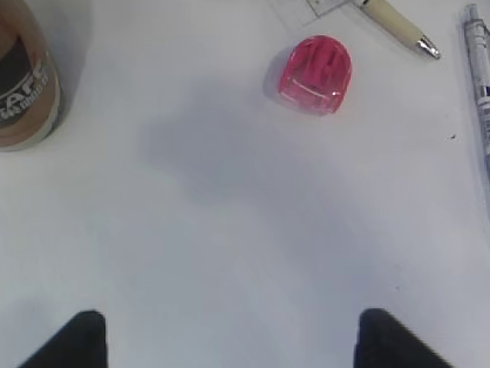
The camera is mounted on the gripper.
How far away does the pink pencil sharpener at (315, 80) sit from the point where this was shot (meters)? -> 0.321 meters
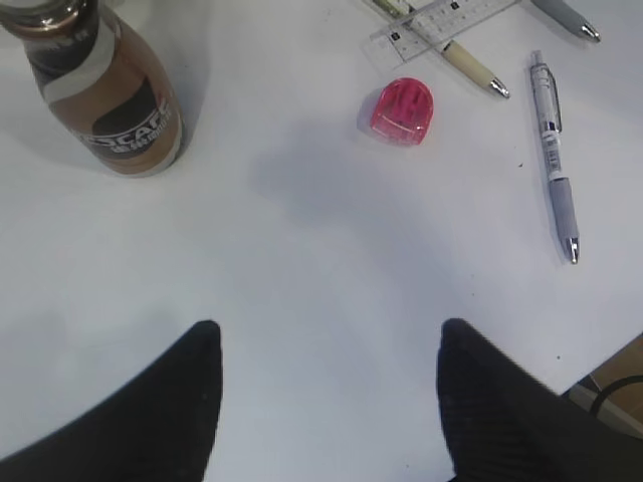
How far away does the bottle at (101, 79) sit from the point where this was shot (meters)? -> 0.215 meters
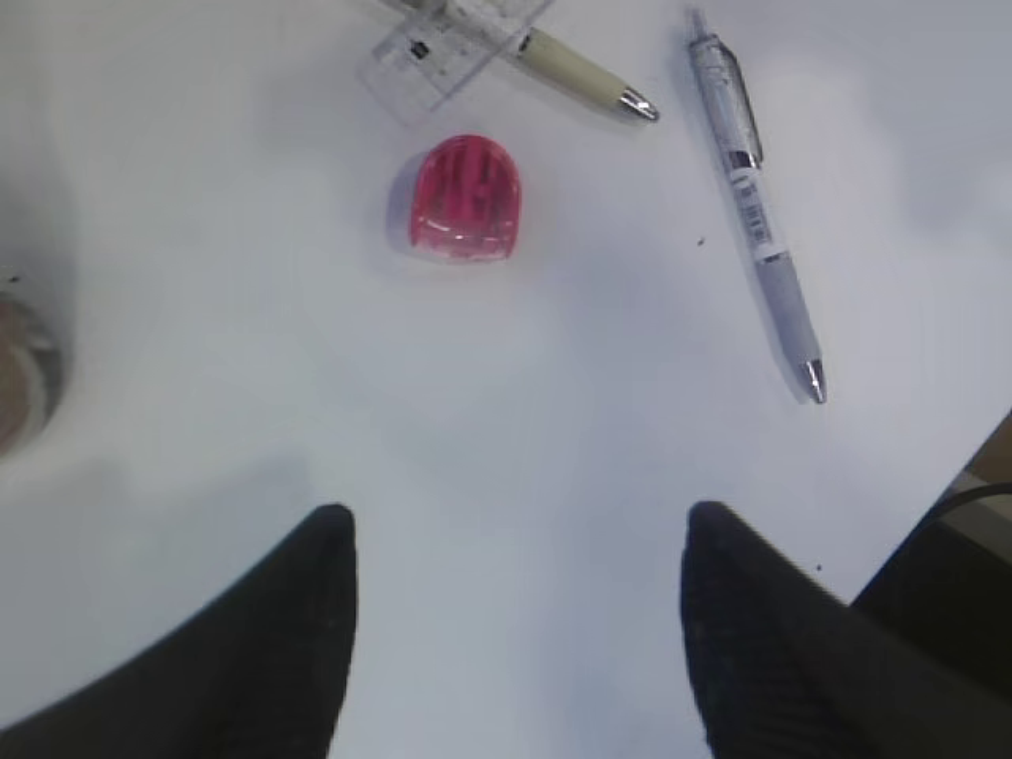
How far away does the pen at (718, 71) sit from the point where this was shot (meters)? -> 0.279 meters
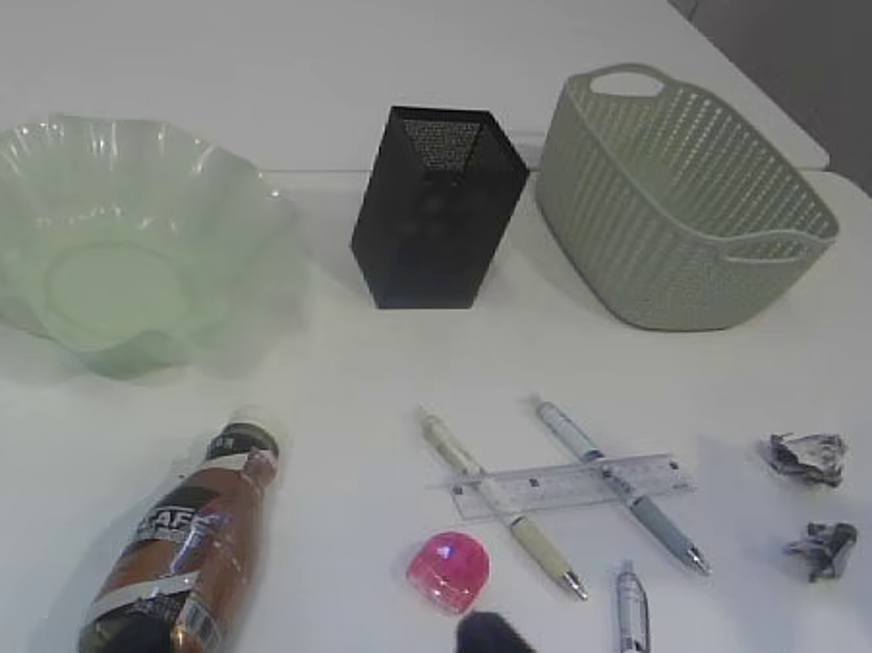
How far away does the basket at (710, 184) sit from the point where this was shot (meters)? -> 0.764 meters
